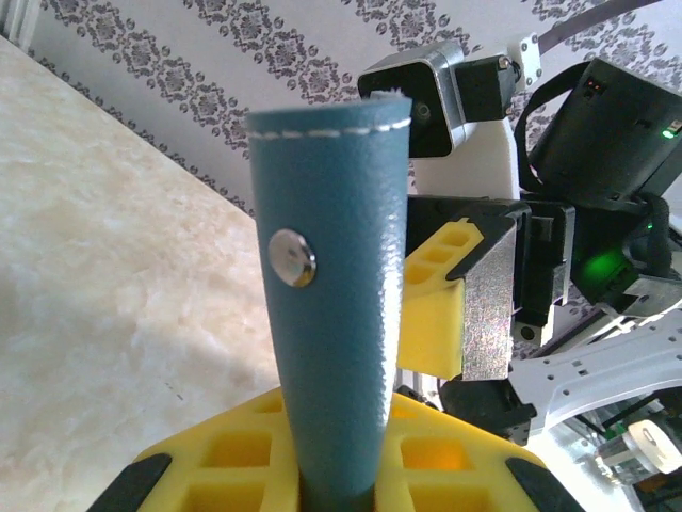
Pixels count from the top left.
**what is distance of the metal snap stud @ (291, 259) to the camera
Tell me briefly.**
44 mm or so.

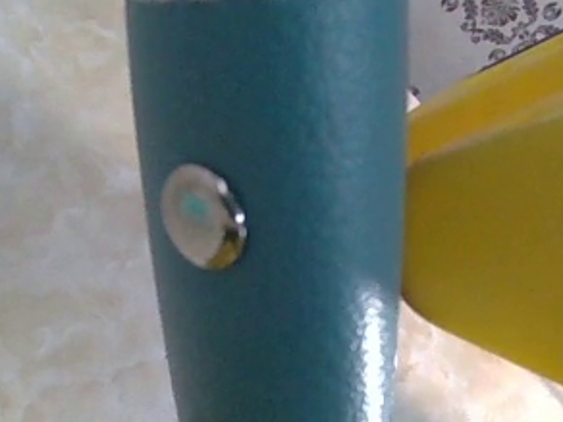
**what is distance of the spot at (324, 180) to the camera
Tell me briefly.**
43 mm or so.

